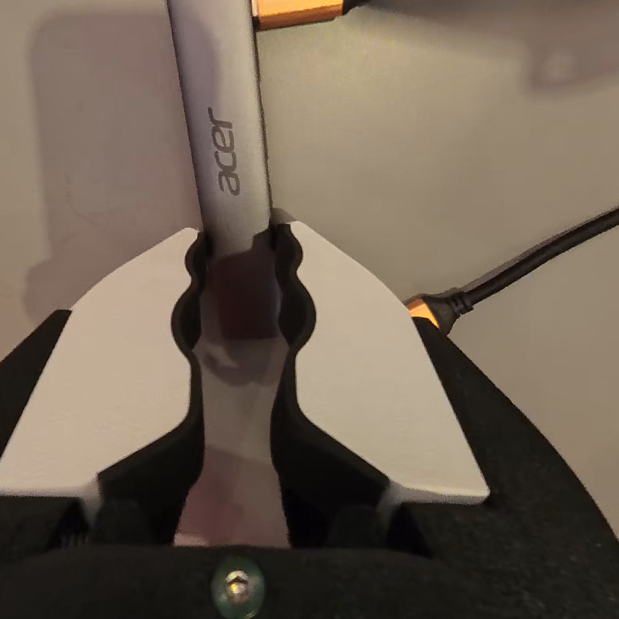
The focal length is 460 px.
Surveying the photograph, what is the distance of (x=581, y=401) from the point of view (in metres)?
0.194

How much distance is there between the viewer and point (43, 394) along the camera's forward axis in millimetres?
72

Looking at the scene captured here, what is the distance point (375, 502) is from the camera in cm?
6.8

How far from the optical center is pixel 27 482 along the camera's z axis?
0.061 metres

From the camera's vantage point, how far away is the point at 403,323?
97mm

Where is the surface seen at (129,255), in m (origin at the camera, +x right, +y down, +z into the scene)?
(-0.059, -0.018, 0.141)

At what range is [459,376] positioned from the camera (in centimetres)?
8.7

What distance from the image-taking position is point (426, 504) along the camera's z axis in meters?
0.068

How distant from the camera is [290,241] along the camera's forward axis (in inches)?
4.70

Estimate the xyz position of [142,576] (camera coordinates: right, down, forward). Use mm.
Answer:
(-19, 28, 51)

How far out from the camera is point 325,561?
0.056 m
